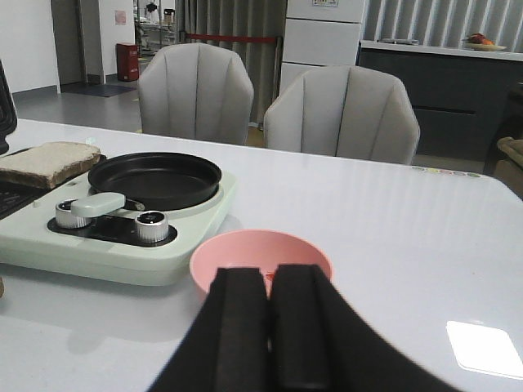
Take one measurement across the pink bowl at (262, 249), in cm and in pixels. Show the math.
Physical size: about 13.0 cm
Edge pixels: (189, 266), (325, 255)
Size in the image = sqrt((325 - 189)^2 + (266 - 255)^2) = 136 px
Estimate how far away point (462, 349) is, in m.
0.371
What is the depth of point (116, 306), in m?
0.390
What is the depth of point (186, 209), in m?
0.456
